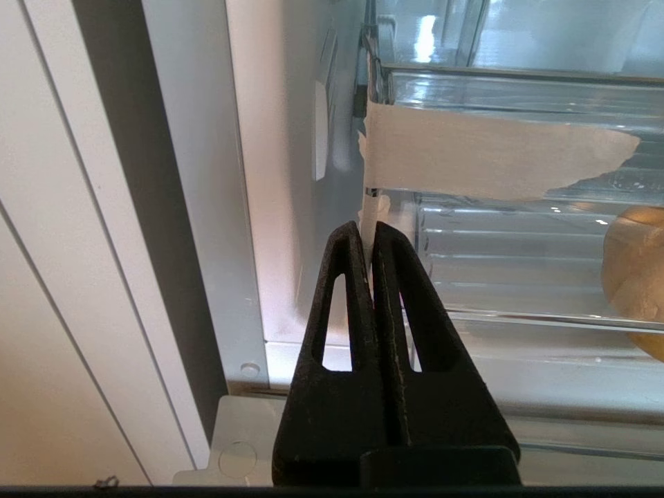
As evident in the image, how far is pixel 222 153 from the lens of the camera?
216 millimetres

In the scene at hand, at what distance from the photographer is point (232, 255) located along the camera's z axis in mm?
256

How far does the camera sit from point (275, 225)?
0.245m

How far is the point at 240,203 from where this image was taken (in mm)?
236

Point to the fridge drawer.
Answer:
(506, 326)

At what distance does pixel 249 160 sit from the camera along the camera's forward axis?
221 millimetres

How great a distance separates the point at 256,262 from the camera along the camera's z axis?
25.8cm
